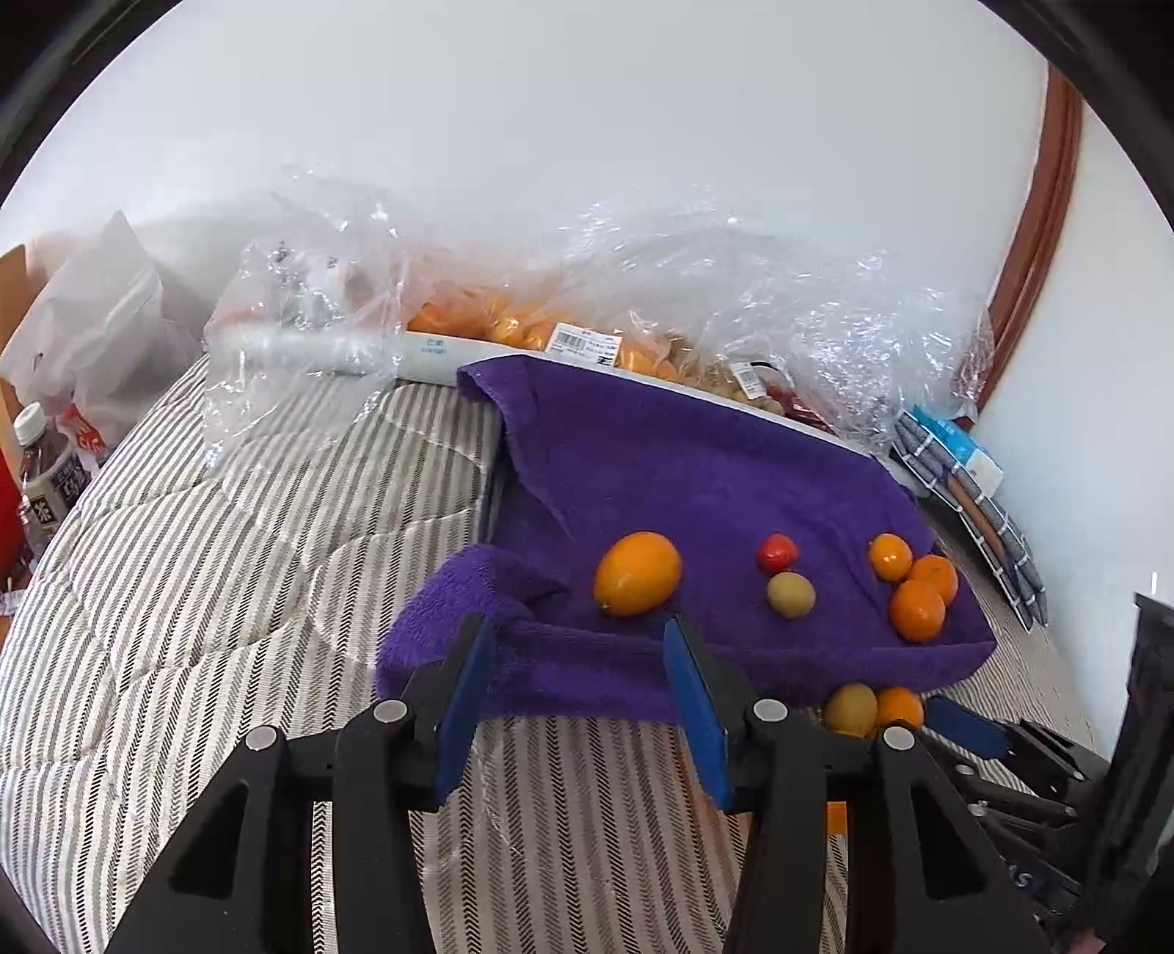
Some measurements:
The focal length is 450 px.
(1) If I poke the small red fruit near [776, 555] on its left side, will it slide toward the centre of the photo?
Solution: No.
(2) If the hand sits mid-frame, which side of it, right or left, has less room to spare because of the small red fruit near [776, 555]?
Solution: Right.
